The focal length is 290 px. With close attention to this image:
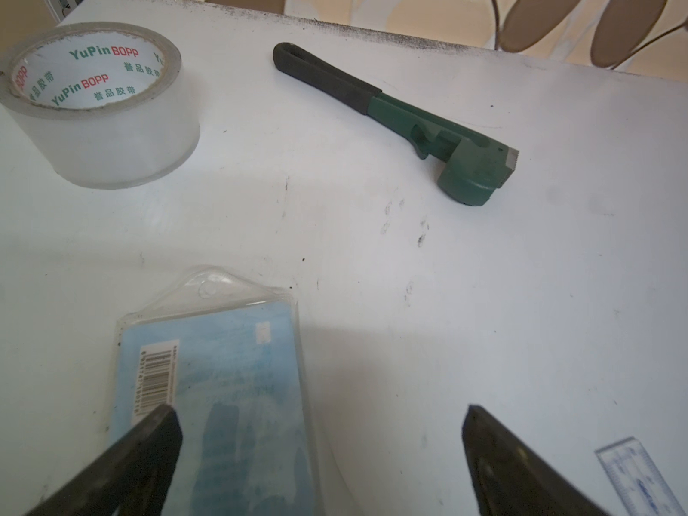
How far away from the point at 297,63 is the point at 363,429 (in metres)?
0.265

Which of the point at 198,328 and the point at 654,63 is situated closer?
the point at 198,328

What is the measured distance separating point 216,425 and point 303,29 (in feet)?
1.172

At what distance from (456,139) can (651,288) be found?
0.158m

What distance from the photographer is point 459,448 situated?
13.7 centimetres

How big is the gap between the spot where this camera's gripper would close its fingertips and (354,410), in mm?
45

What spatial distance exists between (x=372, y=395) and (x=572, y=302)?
14.2 cm

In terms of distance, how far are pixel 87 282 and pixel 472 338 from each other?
8.23 inches

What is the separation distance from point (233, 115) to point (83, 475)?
0.223m

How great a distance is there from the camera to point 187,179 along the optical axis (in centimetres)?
18.4

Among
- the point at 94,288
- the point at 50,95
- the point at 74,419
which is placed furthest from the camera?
the point at 50,95

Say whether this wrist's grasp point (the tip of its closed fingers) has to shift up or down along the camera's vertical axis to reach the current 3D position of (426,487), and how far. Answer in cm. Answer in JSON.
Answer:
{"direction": "down", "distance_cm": 4.2}

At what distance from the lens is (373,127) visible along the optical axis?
24.5cm

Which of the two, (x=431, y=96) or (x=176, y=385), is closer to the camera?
(x=176, y=385)

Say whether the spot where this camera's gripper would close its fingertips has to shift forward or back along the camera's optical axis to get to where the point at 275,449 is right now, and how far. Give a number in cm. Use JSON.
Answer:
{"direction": "forward", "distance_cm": 2.3}

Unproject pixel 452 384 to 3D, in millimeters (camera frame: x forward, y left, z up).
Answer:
(150, -54, -60)

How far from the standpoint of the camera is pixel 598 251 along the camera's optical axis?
21.7cm

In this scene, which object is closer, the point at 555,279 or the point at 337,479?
the point at 337,479

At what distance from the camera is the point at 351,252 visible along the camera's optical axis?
178 millimetres

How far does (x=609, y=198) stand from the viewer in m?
0.250

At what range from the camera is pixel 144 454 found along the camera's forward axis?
0.073 metres

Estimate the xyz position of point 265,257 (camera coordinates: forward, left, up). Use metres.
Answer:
(0.166, 0.047, 0.000)

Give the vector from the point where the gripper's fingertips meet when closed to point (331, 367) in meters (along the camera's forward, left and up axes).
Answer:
(0.048, -0.001, -0.001)

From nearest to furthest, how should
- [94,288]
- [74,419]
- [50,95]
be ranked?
[74,419]
[94,288]
[50,95]

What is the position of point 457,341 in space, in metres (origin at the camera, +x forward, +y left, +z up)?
(0.163, -0.061, -0.042)

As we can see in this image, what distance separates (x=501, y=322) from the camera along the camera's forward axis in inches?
6.85

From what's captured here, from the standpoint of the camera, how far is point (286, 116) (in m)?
0.231
